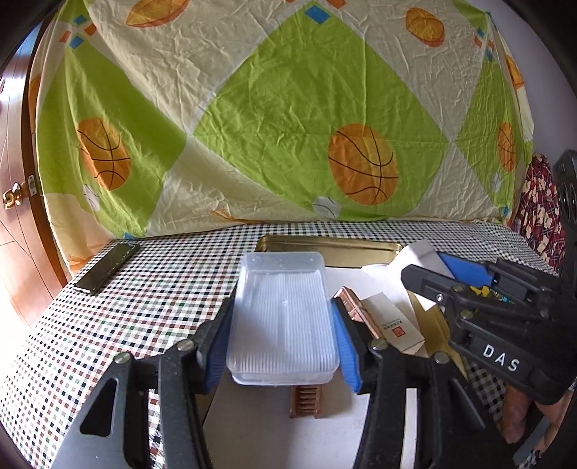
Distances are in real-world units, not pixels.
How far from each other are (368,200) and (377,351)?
38.9 centimetres

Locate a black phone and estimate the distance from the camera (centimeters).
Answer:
(108, 267), 31.2 centimeters

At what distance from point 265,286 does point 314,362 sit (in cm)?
4.9

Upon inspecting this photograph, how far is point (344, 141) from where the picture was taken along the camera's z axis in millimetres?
350

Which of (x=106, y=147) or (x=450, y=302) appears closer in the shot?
(x=450, y=302)

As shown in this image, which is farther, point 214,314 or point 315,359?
point 214,314

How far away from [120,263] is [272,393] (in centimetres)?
34.7

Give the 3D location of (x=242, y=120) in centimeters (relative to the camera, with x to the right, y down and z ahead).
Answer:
(-6.6, -20.9, 32.0)

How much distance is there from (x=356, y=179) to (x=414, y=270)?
0.297 meters

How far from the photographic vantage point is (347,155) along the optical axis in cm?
36.2

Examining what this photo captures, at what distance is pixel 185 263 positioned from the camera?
339mm

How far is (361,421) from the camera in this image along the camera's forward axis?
0.396ft

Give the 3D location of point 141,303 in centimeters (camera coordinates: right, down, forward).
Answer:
(-19.1, 7.7, 25.0)

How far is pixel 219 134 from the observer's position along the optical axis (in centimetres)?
33.3

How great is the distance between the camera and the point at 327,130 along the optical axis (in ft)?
1.112

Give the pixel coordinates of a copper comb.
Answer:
[306, 400]

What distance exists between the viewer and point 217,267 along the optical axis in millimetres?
328

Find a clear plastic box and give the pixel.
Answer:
(282, 317)

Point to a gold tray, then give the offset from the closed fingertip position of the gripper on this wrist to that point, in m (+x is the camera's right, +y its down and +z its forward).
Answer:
[326, 245], offset (0.061, -0.036, 0.165)

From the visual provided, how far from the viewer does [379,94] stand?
1.006 feet

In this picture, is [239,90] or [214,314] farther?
[239,90]
